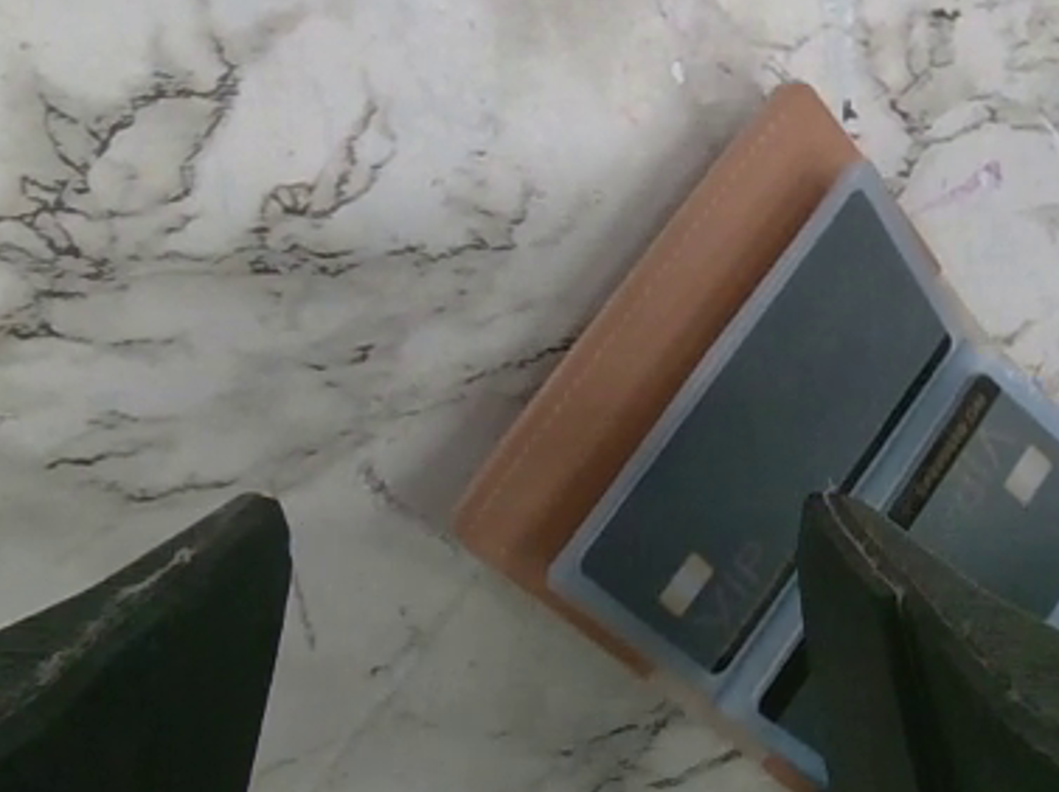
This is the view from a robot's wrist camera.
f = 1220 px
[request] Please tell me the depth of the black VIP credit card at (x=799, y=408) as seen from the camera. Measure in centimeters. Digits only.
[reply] 23.6
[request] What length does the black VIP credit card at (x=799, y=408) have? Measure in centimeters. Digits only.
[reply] 8.8
